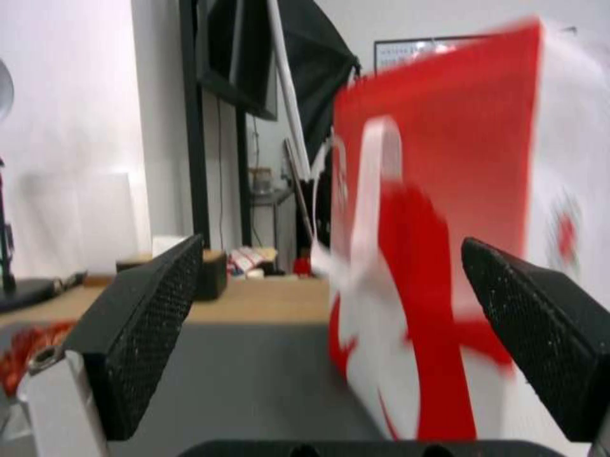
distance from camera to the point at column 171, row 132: 954 mm
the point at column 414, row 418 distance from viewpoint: 272 mm
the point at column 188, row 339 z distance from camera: 553 mm
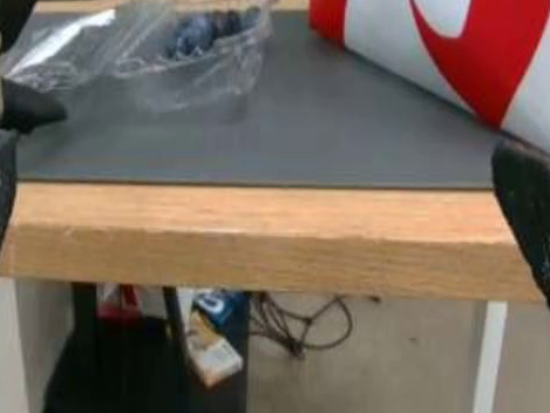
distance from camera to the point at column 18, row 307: 1055 mm
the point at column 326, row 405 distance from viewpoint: 1340 mm
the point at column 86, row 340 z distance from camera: 1318 mm
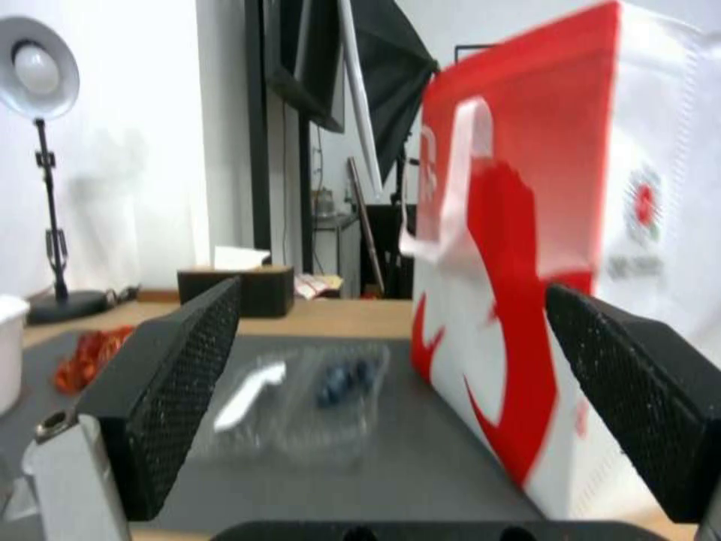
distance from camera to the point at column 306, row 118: 1466 mm
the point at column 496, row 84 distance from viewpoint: 298 mm
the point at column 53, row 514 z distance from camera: 56 mm
